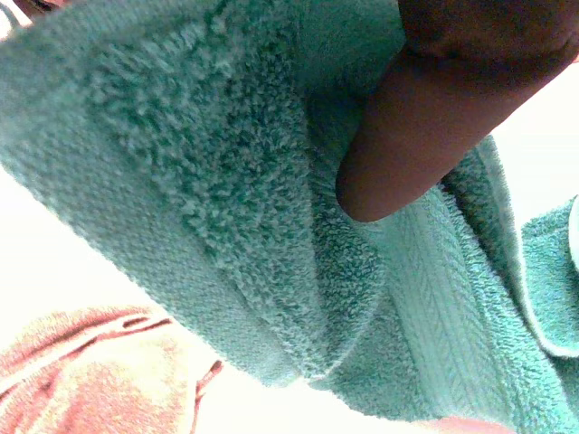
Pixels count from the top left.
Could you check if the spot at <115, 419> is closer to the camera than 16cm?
No.

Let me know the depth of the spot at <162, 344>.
Somewhere near 35.4cm.

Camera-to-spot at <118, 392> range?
Its depth is about 30.6cm.

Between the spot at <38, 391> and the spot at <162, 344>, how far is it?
My estimate is 10.4cm.

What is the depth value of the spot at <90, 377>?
Close to 30.9cm.

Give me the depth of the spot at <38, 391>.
Somewhere near 30.2cm.

